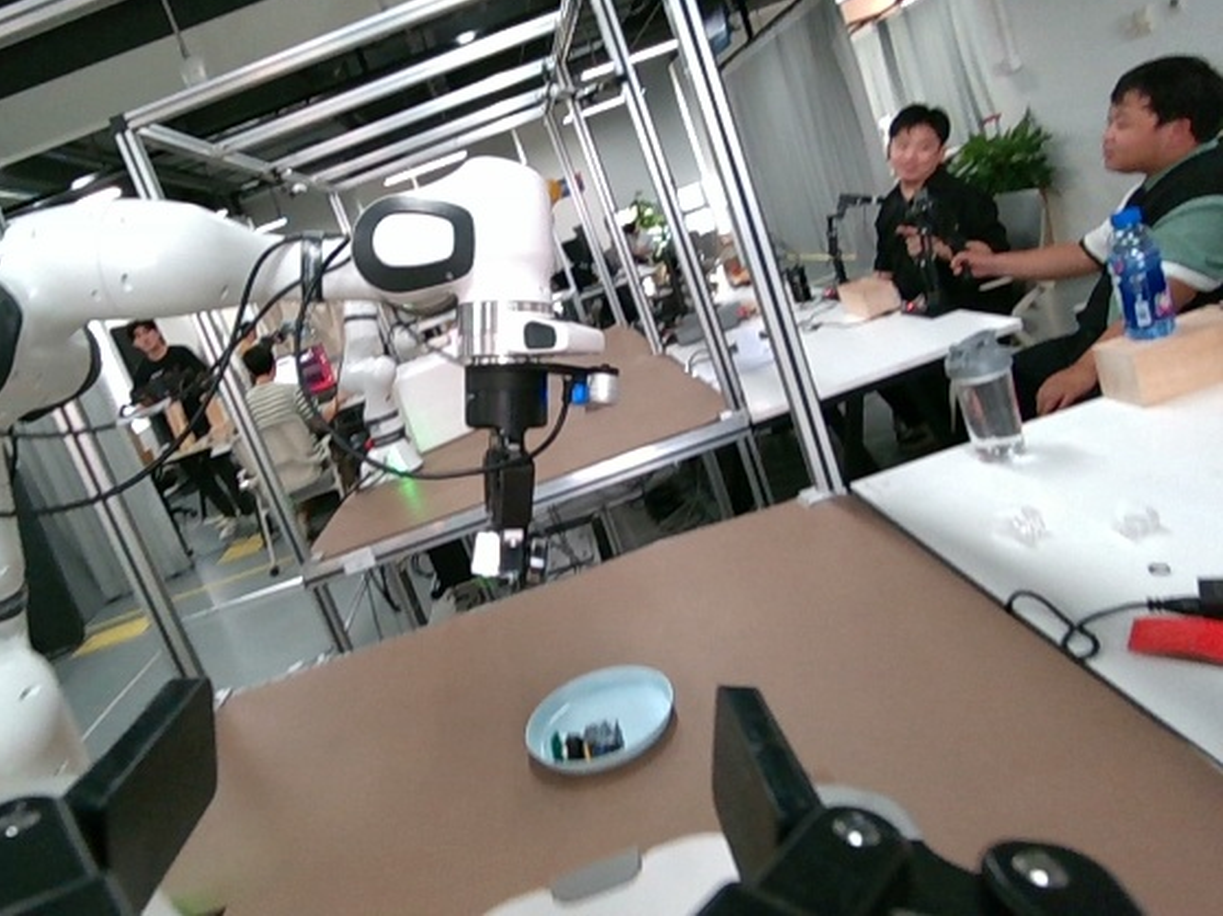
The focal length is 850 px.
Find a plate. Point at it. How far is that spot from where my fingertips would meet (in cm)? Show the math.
Where the fingertips would meet: at (471, 702), depth ≈ 16.4 cm
Plate: at (632, 695), depth ≈ 104.1 cm
Ahead = object depth - fingertip depth = 104.1 - 16.4 = 87.7 cm
Right of the fingertips ≈ 14.0 cm
Down from the fingertips ≈ 31.2 cm
Total distance = √(ahead² + right² + down²) = √(87.7² + 14.0² + 31.2²) = 94.1 cm
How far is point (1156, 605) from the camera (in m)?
0.869
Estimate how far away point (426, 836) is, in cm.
94.0
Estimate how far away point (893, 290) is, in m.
2.834
